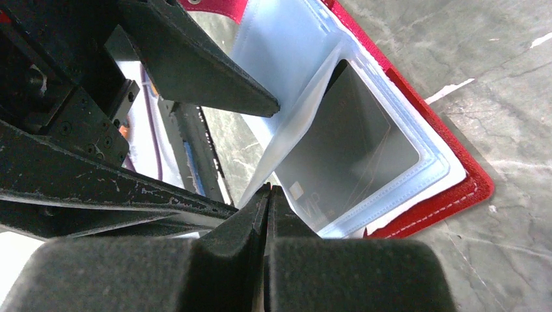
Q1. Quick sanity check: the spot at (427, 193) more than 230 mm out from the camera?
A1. No.

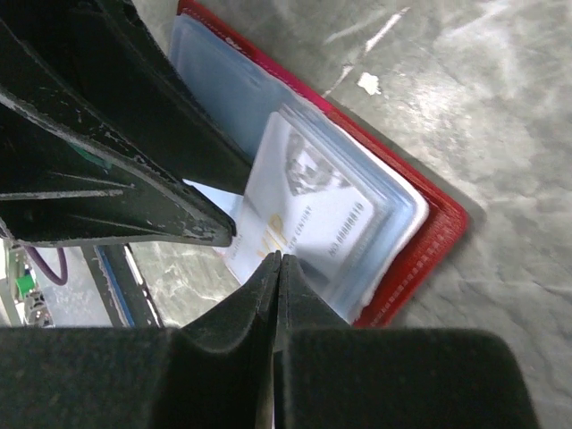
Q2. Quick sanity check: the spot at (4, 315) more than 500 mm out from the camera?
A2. Yes.

